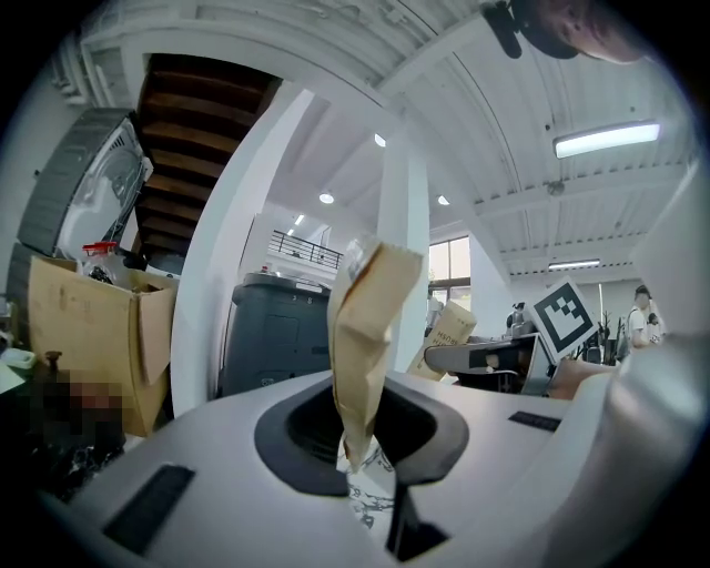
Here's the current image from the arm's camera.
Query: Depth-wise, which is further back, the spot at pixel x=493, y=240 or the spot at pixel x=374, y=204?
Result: spot at pixel x=374, y=204
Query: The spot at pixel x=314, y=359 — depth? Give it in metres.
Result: 0.79
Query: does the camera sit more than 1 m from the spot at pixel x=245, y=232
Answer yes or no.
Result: yes
